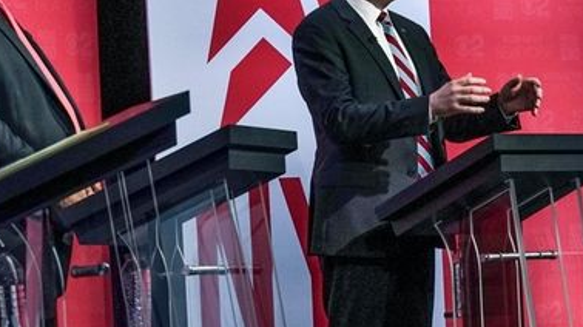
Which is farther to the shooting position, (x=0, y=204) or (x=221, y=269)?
(x=221, y=269)

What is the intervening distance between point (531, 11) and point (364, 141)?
3.64 m

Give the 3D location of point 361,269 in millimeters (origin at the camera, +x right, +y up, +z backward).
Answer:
(183, -275, -7907)

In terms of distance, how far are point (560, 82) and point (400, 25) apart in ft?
8.95

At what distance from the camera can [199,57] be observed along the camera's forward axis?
33.8ft

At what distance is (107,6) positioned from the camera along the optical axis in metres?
10.3

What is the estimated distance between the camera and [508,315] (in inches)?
249

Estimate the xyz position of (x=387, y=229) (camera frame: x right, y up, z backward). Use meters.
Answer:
(0.25, -0.17, -7.92)

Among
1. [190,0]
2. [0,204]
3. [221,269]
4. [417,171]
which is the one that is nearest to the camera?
[0,204]

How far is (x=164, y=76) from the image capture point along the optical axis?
33.3 ft

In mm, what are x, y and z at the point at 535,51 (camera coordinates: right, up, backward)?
(916, 419, -11356)

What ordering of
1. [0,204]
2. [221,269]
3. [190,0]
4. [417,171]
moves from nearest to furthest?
1. [0,204]
2. [221,269]
3. [417,171]
4. [190,0]

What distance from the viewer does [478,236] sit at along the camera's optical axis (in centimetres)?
649

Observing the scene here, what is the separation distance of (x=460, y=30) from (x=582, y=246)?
4818 mm

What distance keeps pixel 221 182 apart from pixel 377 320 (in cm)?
184

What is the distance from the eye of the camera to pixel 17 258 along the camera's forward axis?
481cm

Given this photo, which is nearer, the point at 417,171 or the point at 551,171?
the point at 551,171

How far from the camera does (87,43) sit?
10.3 meters

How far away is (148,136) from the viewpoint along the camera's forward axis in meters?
4.82

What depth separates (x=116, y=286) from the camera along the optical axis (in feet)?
16.2

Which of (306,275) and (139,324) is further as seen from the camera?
(306,275)

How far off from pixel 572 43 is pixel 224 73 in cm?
170

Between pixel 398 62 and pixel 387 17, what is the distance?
0.74 feet
